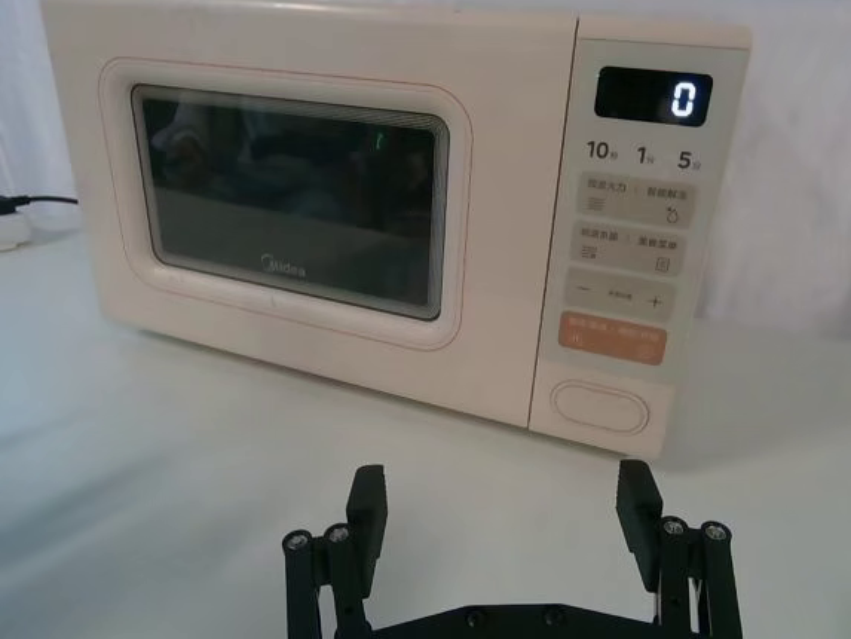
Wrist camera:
(1) Figure out the length of the wide pill-shaped button at column 600, row 406. A rough figure will do.
Solution: 0.06m
